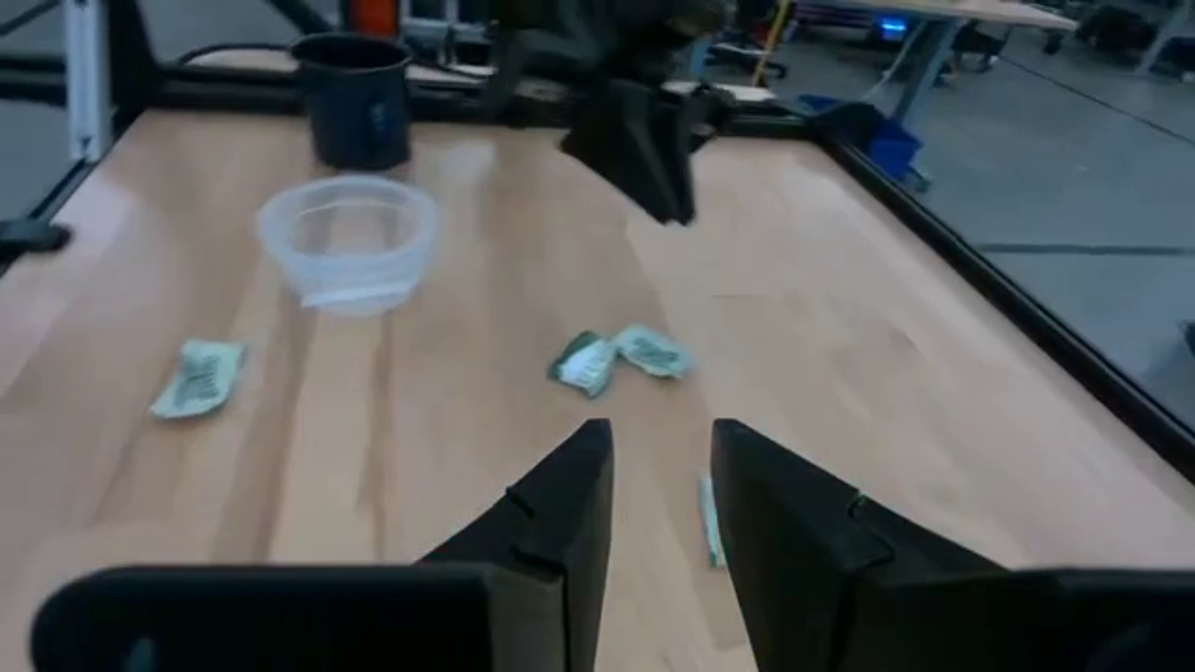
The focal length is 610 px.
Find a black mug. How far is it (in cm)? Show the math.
Position in the image: (350, 64)
Edges: (305, 101), (407, 101)
Size in the image = 407 - 305 = 102 px
Real size: about 8.2 cm
Distance from the camera = focal length * real size / size in the image = 610 * 8.2 / 102 = 49.0 cm
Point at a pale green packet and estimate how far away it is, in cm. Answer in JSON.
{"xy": [196, 392], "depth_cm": 32.2}
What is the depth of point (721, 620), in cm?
27.0
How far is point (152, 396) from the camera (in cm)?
31.8
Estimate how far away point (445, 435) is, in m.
0.327
